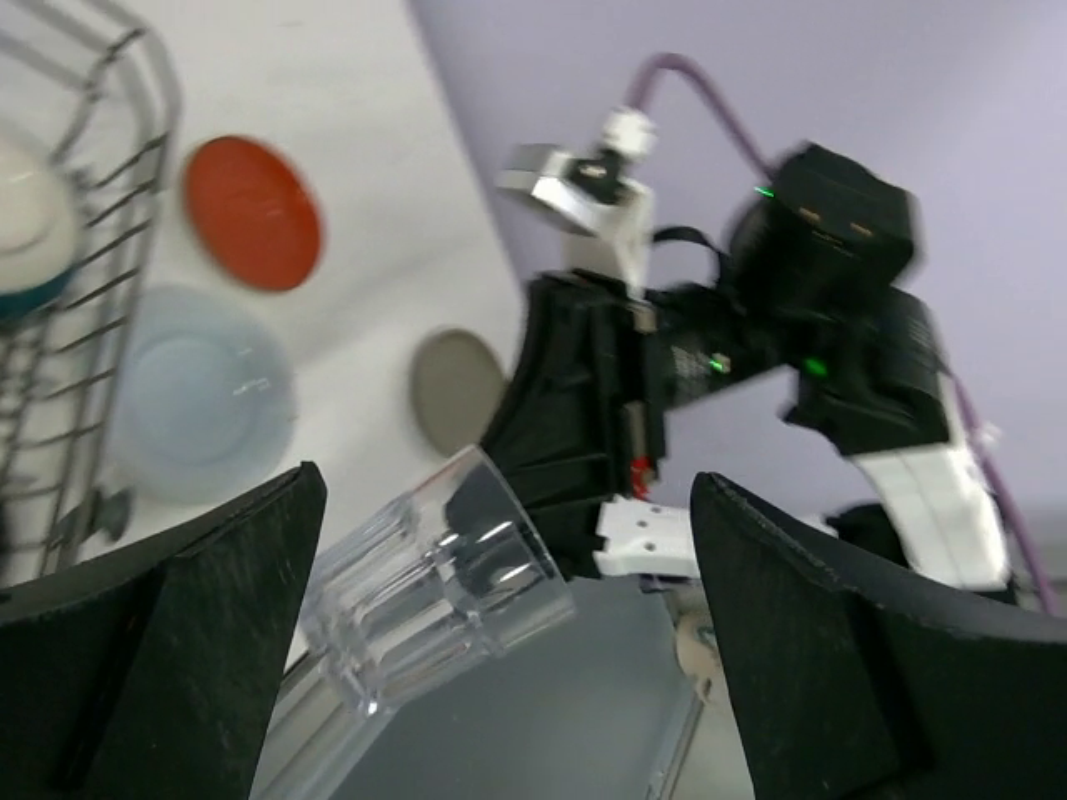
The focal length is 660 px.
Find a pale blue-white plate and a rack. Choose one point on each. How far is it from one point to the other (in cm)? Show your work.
Pale blue-white plate: pixel (205, 409), depth ≈ 46.2 cm
Rack: pixel (90, 95), depth ≈ 43.3 cm
Difference in the image plane ≈ 22.0 cm
Depth difference = 46.2 - 43.3 = 2.9 cm
Straight-line distance = √(difference in the image plane² + depth difference²) = √(22.0² + 2.9²) = 22.2 cm
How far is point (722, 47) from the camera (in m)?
0.638
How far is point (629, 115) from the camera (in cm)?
26.4
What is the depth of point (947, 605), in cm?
7.3
